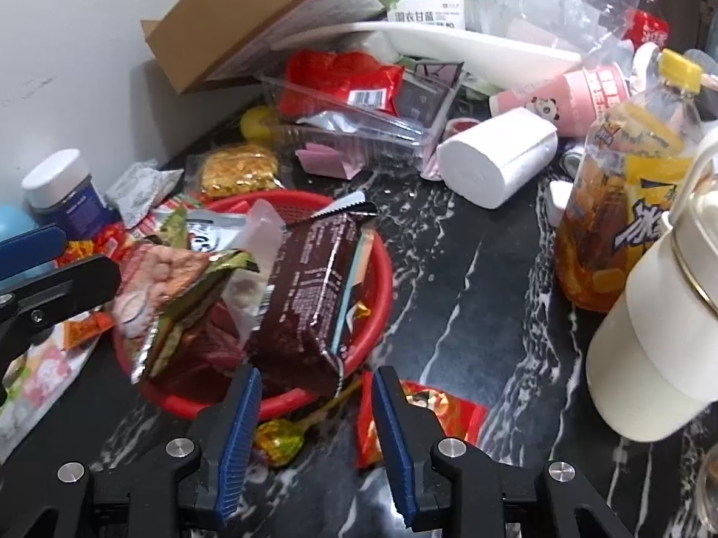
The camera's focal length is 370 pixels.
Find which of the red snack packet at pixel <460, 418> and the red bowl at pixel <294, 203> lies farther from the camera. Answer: It's the red bowl.
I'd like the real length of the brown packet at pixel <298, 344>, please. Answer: Probably 94mm.
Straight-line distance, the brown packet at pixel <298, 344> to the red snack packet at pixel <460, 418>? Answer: They're about 105mm apart.
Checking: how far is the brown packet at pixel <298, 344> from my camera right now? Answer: 170mm, roughly.
